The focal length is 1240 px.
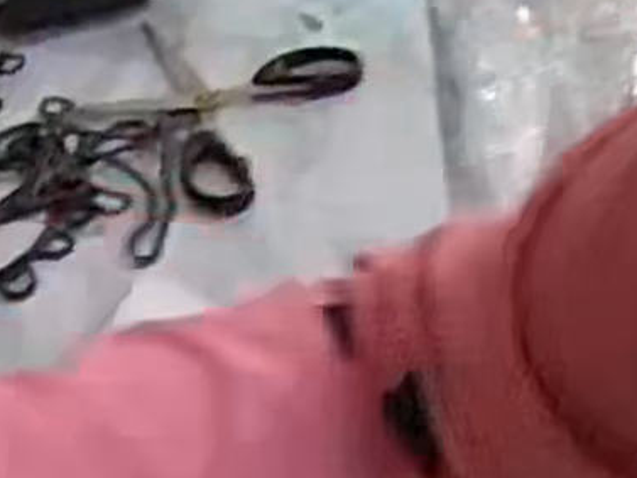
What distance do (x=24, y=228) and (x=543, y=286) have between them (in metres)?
0.307

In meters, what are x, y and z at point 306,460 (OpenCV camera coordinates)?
(-0.003, 0.057, 0.322)

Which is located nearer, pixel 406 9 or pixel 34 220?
pixel 34 220

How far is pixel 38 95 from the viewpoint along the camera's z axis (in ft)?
1.917

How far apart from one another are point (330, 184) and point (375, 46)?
9.5 cm

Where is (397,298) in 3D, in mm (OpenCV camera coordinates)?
(21, 16, 329)

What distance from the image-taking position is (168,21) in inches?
25.02

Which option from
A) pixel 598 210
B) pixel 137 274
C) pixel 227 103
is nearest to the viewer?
pixel 598 210

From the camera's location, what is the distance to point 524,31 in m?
0.902

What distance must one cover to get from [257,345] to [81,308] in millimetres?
203

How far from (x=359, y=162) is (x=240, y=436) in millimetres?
259

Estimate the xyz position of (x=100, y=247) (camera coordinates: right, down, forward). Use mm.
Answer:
(-92, 4, 523)

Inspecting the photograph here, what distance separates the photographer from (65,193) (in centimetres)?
54.2

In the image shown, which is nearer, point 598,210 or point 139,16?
point 598,210

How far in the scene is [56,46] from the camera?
0.639 meters

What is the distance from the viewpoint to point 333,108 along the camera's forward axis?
0.572m

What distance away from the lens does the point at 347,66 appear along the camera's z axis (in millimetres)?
587

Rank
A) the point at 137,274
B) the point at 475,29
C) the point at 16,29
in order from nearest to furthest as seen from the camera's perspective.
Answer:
the point at 137,274 → the point at 16,29 → the point at 475,29

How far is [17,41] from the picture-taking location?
25.15 inches

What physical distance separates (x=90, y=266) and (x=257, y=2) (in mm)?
192

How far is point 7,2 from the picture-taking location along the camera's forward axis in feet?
2.109

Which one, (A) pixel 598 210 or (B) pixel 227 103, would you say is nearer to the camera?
(A) pixel 598 210

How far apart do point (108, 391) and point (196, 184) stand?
9.39 inches
